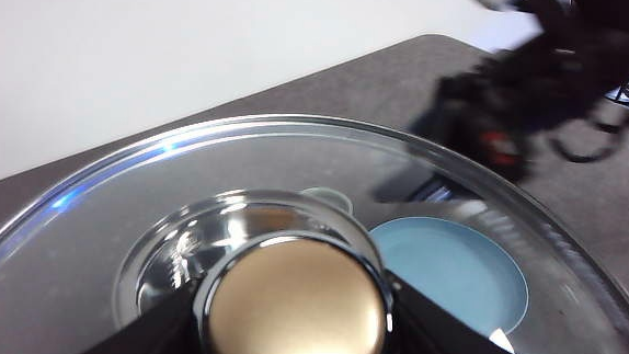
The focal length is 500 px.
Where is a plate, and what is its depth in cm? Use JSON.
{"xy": [450, 274], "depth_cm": 61.1}
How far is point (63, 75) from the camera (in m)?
0.767
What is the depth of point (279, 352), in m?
0.094
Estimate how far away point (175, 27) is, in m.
0.838
